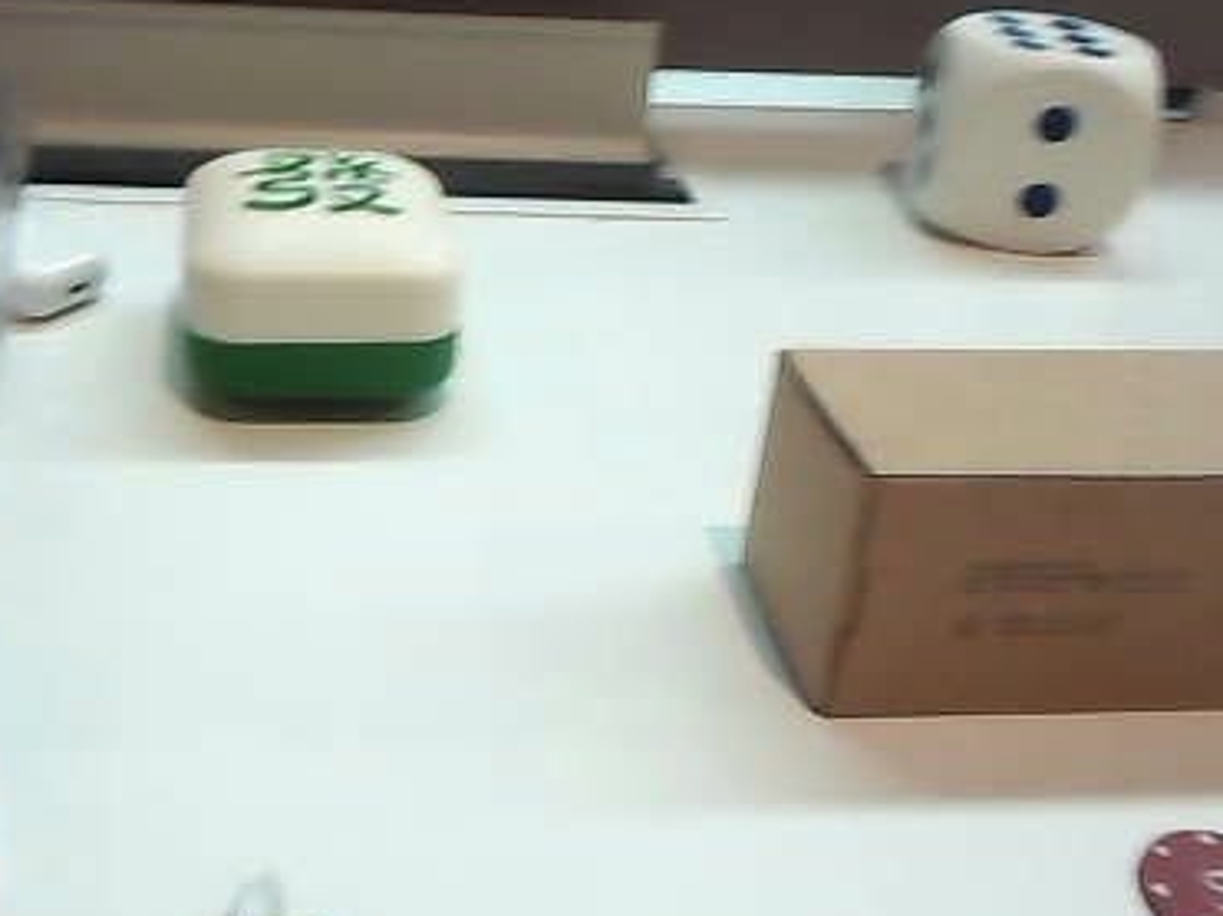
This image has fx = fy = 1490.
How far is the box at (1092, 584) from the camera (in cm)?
36.9
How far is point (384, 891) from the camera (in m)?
0.300
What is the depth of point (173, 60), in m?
0.678
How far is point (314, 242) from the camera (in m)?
0.441
